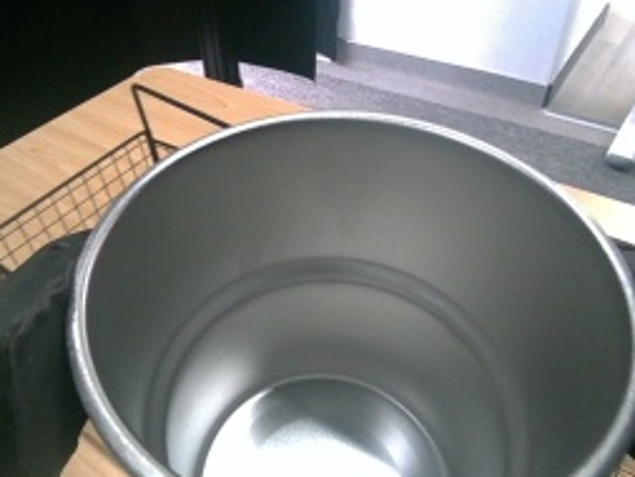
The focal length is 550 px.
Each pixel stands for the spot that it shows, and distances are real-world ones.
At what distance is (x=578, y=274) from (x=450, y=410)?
0.041m

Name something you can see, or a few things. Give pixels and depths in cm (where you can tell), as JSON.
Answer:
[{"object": "wire basket", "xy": [66, 207]}, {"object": "steel cup", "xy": [357, 330], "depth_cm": 12.5}]

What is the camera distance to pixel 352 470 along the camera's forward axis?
0.353 feet

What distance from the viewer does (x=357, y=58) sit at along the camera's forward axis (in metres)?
2.158

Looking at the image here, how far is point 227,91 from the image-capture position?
0.608m

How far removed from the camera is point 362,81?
82.17 inches

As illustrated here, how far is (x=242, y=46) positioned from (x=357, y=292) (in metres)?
1.593

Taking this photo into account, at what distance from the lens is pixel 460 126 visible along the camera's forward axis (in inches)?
72.29

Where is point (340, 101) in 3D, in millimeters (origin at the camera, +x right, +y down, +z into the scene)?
(79, -495, 1969)

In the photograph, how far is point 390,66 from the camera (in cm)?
209.1

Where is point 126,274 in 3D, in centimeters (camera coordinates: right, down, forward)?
(-3.0, 0.6, 8.4)

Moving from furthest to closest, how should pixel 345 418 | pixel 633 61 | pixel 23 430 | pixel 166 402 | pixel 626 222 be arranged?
pixel 633 61 > pixel 626 222 > pixel 345 418 > pixel 166 402 > pixel 23 430

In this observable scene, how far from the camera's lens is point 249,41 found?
1570 millimetres

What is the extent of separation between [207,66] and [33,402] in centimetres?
166.2

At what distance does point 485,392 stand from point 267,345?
0.046 metres

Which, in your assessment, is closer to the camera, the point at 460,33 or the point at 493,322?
the point at 493,322

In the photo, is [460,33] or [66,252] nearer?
[66,252]

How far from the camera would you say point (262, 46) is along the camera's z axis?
1.572 meters
